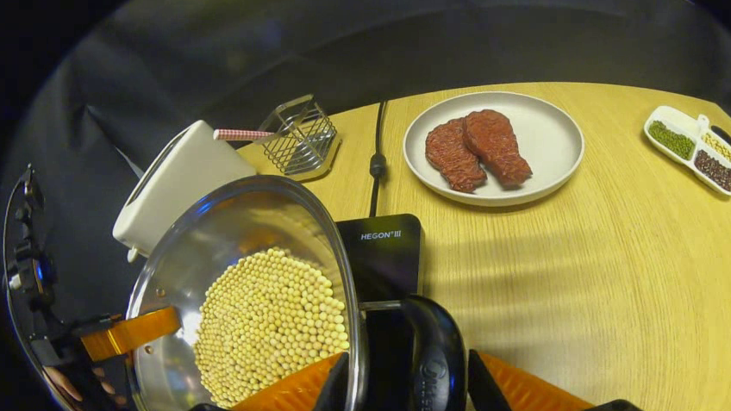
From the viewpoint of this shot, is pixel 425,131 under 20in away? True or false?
true
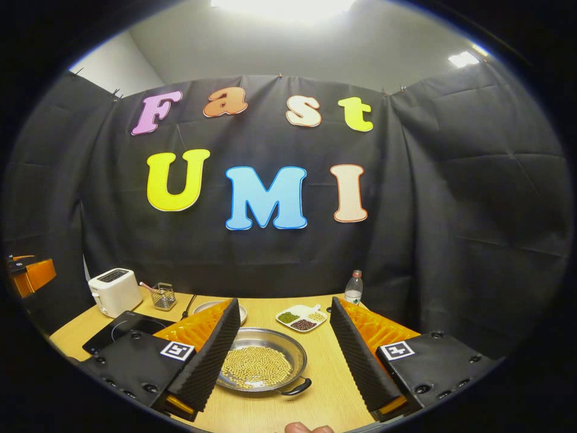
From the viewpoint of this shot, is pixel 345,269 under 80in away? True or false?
true
